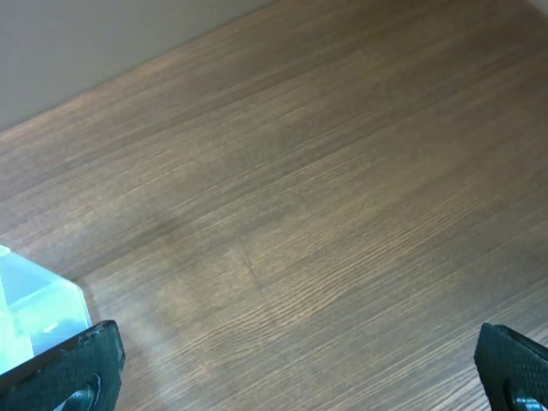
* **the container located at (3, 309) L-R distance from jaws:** left by 0.193m
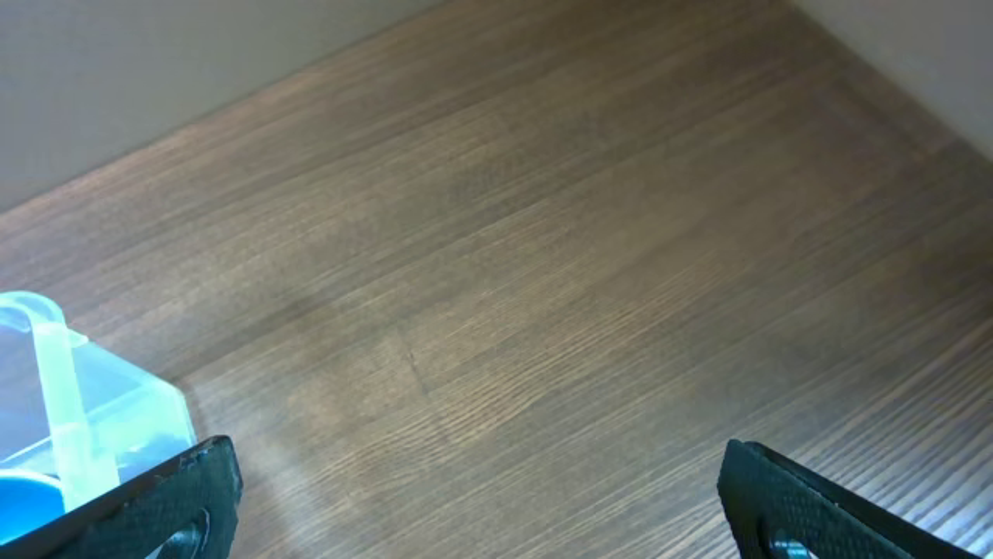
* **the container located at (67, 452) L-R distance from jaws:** left by 0.191m
